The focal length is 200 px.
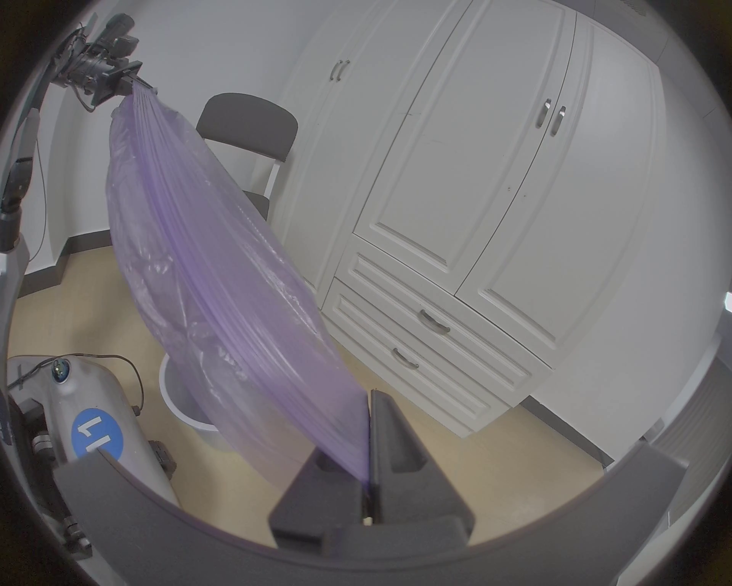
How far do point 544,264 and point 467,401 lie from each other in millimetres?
507

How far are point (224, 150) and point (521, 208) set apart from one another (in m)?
1.333

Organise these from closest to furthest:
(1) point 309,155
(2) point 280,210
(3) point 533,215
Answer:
(3) point 533,215, (1) point 309,155, (2) point 280,210

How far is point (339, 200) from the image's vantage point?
2.134 feet

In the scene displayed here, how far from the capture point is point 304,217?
2.431 ft

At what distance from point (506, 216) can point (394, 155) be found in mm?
369

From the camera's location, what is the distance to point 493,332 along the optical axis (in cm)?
50.9

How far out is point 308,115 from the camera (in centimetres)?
61.3

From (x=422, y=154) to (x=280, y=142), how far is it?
21.80 inches

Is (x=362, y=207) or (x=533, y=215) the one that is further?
(x=362, y=207)

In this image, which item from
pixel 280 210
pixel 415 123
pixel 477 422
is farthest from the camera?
pixel 280 210

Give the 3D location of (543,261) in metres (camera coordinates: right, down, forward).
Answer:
(0.470, -0.084, 0.410)

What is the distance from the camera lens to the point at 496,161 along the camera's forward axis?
0.403 metres

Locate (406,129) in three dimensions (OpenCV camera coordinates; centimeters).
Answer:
(12.5, -49.5, 48.3)

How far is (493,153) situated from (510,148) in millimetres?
49

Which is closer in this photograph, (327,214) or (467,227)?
(467,227)

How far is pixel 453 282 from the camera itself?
0.543 meters

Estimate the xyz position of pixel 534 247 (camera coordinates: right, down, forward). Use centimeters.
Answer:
(44.3, -12.1, 41.5)

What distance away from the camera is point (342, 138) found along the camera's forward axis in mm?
583

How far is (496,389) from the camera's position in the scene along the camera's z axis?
53.3 cm

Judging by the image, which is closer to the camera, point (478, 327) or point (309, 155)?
point (478, 327)

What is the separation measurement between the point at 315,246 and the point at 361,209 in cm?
24.5

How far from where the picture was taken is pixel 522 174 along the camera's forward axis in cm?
38.1
